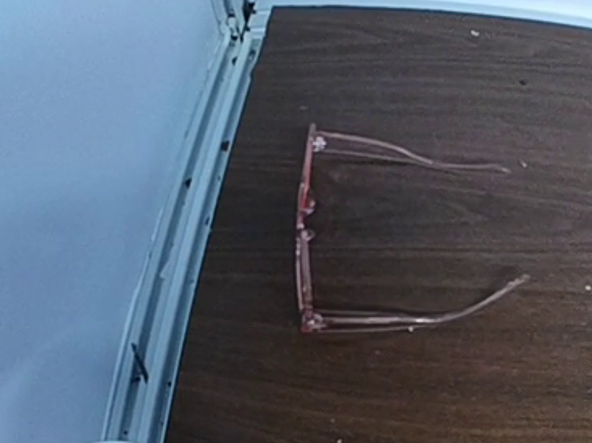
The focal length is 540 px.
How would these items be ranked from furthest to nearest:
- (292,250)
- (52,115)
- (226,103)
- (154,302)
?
(226,103), (154,302), (292,250), (52,115)

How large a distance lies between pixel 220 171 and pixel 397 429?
24.0cm

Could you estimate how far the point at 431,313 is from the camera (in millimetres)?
345

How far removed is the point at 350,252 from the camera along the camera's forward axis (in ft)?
1.24

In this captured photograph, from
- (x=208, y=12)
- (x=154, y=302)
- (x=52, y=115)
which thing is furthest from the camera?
(x=208, y=12)

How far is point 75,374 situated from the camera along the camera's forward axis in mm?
338

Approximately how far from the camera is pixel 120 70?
38.2cm

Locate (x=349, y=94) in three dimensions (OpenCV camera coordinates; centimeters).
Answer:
(4.4, -10.9, 45.4)

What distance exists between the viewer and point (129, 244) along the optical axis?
411 millimetres

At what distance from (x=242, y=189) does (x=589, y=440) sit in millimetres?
305

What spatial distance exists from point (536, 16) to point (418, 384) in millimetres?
387

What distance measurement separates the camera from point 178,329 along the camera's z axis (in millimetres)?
368

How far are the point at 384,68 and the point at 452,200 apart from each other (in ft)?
0.49

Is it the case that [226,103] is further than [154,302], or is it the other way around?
[226,103]

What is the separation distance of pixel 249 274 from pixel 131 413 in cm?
13.5

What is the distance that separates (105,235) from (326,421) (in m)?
0.20

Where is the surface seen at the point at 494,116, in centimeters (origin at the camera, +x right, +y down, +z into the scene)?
(16.2, -8.8, 42.3)

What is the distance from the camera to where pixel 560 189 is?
38.1 cm

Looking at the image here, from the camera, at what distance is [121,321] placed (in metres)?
0.40

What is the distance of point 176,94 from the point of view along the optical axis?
1.566 feet

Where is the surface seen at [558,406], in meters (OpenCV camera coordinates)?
(0.166, 0.116, 0.301)

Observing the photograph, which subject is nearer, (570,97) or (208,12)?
(570,97)

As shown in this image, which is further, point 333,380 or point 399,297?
point 399,297
